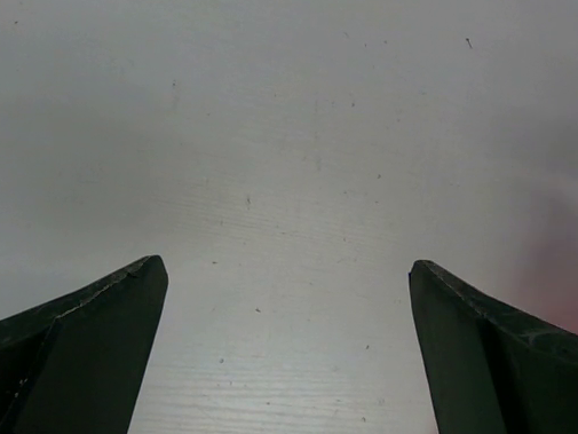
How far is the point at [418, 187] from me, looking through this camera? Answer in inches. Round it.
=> It's 15 in away.
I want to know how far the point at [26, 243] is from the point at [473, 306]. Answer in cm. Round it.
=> About 28 cm.
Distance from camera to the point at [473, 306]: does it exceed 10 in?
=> Nope.
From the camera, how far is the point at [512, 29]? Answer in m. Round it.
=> Its depth is about 0.43 m.
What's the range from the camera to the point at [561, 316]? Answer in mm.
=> I'd estimate 418 mm.
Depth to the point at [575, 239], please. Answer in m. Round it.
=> 0.43 m from the camera.
